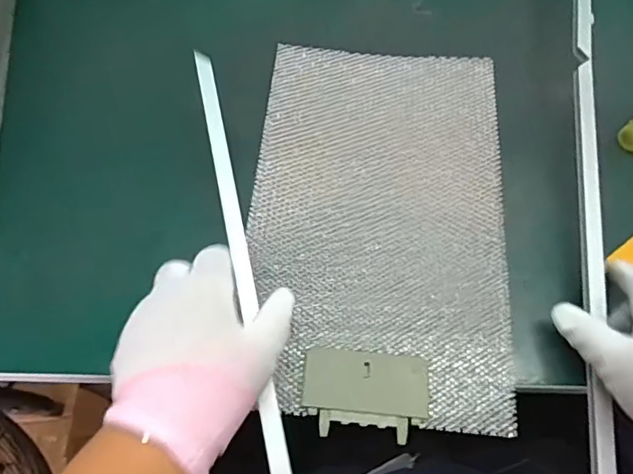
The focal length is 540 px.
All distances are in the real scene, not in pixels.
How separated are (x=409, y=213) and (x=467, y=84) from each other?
0.15m

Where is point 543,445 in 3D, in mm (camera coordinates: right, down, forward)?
(185, 170, 438)

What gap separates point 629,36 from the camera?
1.846 feet

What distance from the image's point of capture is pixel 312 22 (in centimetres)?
59.4

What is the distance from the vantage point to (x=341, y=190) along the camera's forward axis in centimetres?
44.6

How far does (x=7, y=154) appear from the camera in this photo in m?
0.47

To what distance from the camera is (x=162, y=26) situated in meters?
0.56

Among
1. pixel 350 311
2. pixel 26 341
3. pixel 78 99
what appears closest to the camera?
pixel 350 311

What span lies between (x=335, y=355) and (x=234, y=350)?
0.09 meters

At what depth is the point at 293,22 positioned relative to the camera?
0.59 m

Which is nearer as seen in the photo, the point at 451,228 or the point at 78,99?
the point at 451,228

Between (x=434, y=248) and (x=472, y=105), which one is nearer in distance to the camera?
(x=434, y=248)

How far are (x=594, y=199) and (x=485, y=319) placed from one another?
125mm

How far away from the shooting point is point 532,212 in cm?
46.1

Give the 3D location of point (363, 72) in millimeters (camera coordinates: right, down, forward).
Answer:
(44, -154, 504)

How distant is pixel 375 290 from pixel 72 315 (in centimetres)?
26.1

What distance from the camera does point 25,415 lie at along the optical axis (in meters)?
0.73

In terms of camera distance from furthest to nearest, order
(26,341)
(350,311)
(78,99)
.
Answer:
(78,99), (26,341), (350,311)

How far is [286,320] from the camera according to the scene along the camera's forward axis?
0.35 metres

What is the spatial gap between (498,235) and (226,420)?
25.0 centimetres

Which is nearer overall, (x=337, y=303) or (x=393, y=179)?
(x=337, y=303)

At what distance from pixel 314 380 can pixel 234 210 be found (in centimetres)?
13.2

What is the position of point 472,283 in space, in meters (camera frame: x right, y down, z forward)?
(0.116, 0.035, 0.402)
